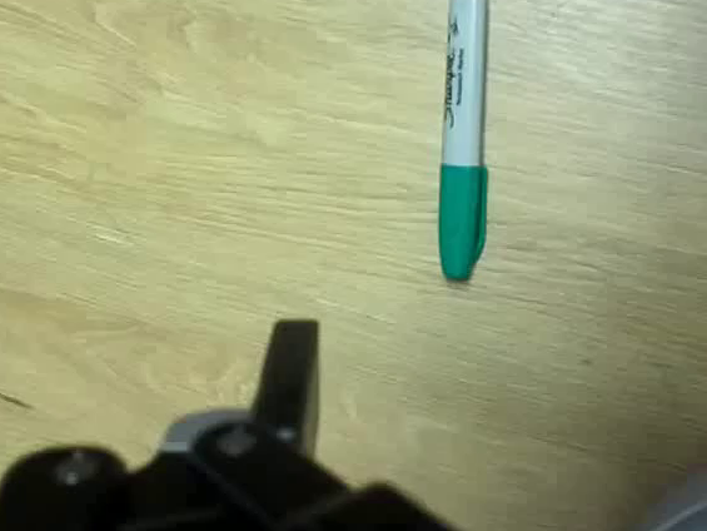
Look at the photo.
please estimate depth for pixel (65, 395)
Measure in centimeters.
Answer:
Maybe 50.7 cm.
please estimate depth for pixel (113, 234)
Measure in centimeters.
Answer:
Maybe 48.0 cm.
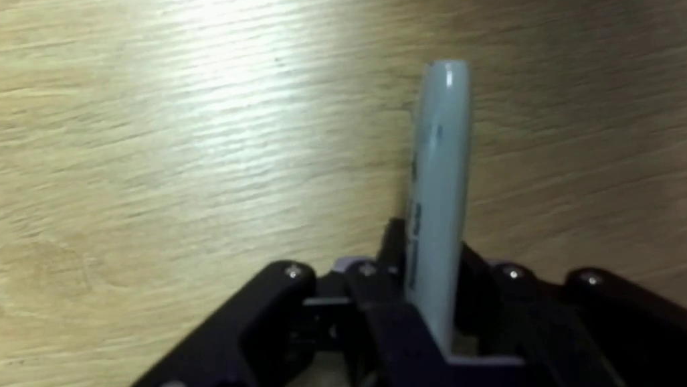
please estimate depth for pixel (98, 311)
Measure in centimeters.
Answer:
Maybe 16.7 cm.
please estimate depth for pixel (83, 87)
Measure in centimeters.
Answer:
Maybe 17.5 cm.
